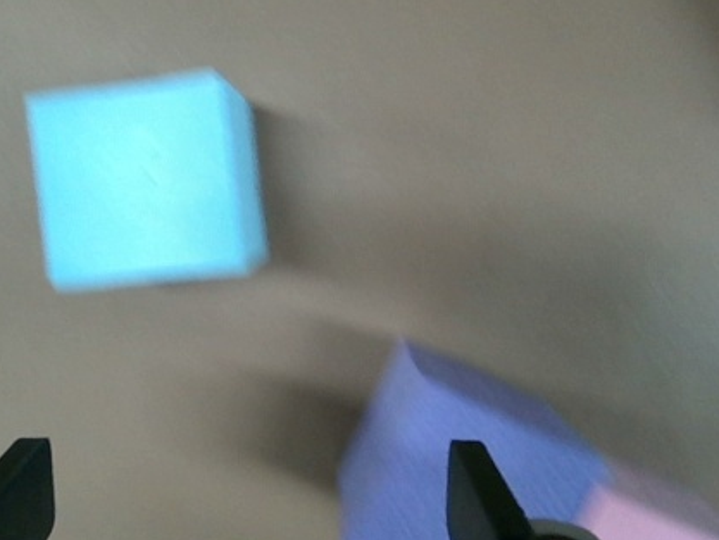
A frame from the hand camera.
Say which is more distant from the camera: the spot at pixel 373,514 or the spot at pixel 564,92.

the spot at pixel 564,92

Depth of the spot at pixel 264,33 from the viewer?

about 249mm

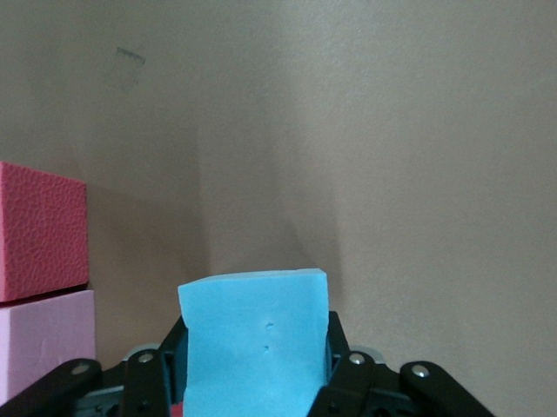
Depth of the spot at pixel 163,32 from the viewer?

about 205mm

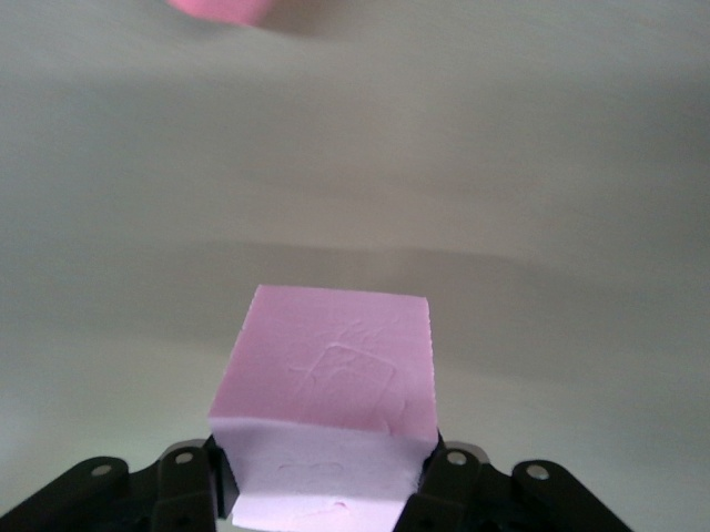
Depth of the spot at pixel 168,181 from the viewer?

about 219mm

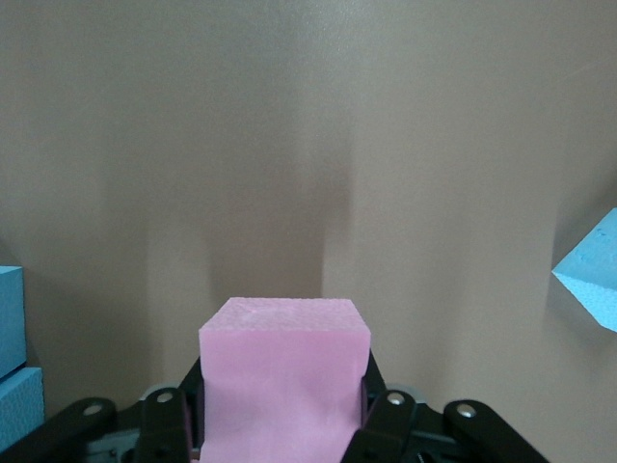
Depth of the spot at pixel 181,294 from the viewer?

about 233mm

